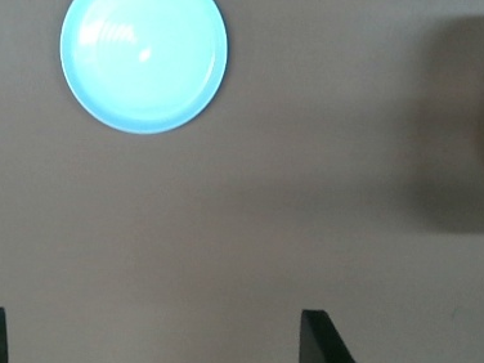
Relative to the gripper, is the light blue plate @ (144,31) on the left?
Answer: Yes.
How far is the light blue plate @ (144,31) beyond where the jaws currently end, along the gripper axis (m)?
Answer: Roughly 0.413 m ahead of the tips.
